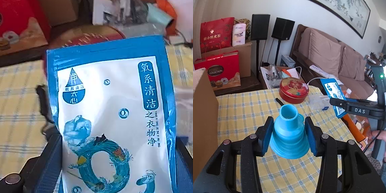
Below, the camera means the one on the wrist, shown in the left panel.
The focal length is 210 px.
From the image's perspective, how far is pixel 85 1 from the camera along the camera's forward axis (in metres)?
0.821

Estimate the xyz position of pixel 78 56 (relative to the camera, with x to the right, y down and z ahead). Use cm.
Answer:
(-1.2, -2.6, 13.4)

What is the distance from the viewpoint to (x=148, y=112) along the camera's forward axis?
0.379ft

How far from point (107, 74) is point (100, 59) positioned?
0.011 metres

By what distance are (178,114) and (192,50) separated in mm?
127

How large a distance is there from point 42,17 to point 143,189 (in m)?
0.656

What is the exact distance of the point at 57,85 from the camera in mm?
132

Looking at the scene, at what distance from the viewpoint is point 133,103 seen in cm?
11.8

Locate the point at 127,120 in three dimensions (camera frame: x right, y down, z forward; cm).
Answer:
(1.8, 1.4, 11.6)

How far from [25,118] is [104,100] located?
196 millimetres

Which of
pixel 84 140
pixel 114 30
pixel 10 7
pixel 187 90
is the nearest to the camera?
pixel 84 140

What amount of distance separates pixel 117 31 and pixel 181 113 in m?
0.138

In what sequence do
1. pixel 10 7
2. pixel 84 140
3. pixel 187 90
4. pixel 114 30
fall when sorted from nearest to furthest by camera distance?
1. pixel 84 140
2. pixel 187 90
3. pixel 114 30
4. pixel 10 7

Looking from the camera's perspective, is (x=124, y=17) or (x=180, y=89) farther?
(x=124, y=17)

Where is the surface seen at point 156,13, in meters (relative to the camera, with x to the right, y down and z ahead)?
(0.181, -0.252, 0.573)

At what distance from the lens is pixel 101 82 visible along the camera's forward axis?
4.90 inches

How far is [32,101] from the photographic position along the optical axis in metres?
0.297

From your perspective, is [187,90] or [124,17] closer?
[187,90]

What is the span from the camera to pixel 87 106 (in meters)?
0.122

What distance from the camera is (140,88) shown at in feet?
0.392

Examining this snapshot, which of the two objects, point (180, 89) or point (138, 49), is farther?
point (180, 89)

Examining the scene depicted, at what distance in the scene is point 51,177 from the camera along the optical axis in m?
0.097

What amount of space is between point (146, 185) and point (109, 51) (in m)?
0.084
